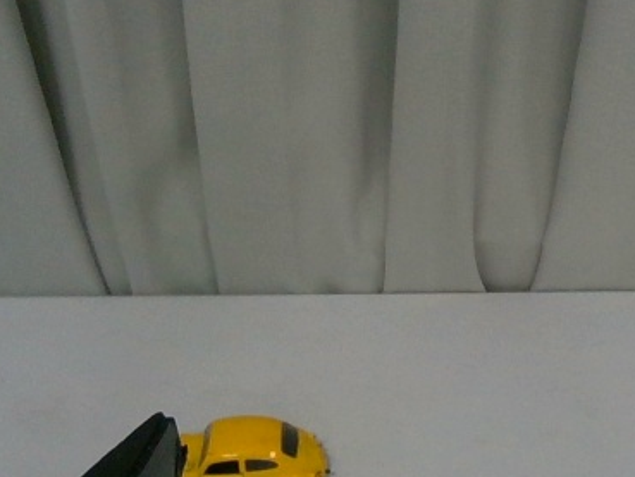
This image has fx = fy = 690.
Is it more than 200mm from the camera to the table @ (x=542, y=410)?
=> Yes.
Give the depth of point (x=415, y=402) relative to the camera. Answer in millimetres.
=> 481mm.
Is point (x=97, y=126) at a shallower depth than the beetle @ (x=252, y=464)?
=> No.
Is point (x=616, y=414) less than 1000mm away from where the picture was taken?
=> Yes.
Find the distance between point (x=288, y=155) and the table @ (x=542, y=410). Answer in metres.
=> 0.261m.
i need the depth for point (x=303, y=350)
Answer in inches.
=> 21.3in.
